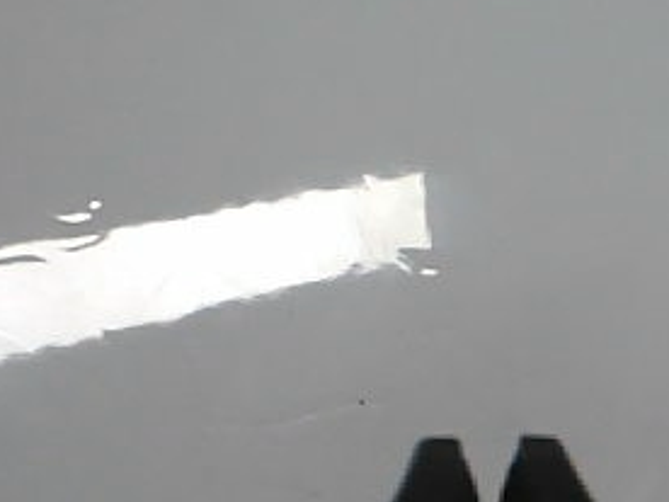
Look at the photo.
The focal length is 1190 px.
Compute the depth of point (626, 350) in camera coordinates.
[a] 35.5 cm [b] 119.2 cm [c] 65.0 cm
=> [a] 35.5 cm
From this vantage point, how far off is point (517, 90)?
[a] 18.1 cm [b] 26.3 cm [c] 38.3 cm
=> [c] 38.3 cm
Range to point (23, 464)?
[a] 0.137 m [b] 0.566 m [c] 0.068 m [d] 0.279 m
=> [d] 0.279 m
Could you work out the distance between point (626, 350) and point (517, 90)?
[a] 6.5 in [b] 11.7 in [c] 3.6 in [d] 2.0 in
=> [c] 3.6 in
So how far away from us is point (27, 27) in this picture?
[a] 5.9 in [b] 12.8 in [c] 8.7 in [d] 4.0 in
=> [b] 12.8 in
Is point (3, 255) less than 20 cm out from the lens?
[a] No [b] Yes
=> [a] No
